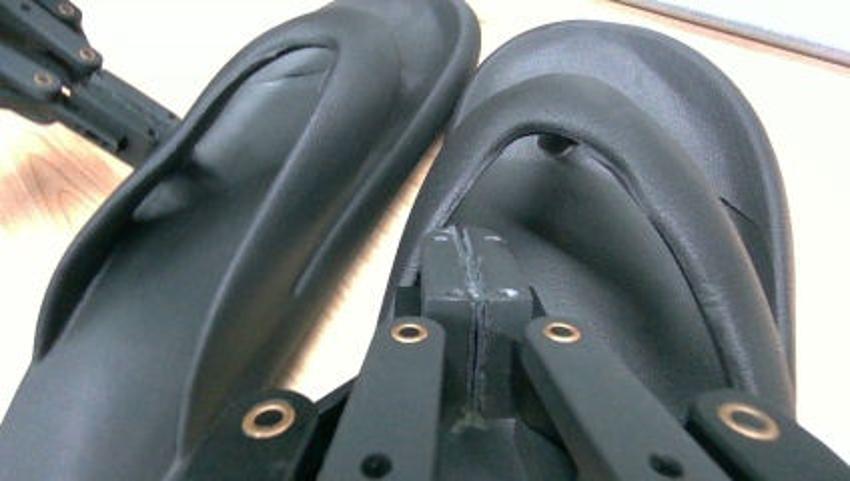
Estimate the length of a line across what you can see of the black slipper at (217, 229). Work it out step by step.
True span ~ 9.4 cm
Endpoints: (134, 174), (326, 302)
Apparent span = sqrt((326 - 134)**2 + (302 - 174)**2) = 231 px
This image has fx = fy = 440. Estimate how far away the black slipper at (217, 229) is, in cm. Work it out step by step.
Depth = focal length * true span / apparent span = 440 * 9.4 / 231 = 17.9 cm
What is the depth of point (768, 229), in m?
0.130
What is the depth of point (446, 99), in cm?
18.9
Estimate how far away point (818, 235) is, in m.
0.140
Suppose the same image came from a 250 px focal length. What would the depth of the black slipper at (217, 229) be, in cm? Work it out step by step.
Depth = focal length * true span / apparent span = 250 * 9.4 / 231 = 10.2 cm
